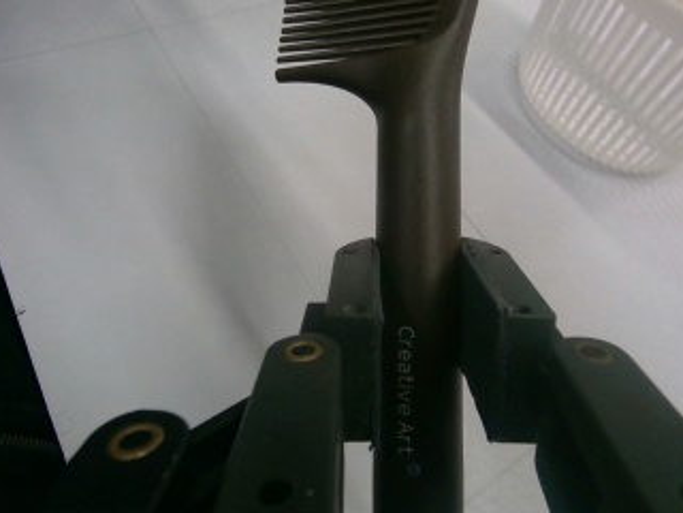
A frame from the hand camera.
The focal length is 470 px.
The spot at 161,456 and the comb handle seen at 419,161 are 6.4 centimeters apart.
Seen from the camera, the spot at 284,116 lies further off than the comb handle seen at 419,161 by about 17.6 centimeters.
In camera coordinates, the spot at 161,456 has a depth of 5.7 centimeters.
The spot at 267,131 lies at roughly 25.8 centimeters from the camera.
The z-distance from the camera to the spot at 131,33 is 28.5 centimeters.
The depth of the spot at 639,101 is 22.6 centimeters.
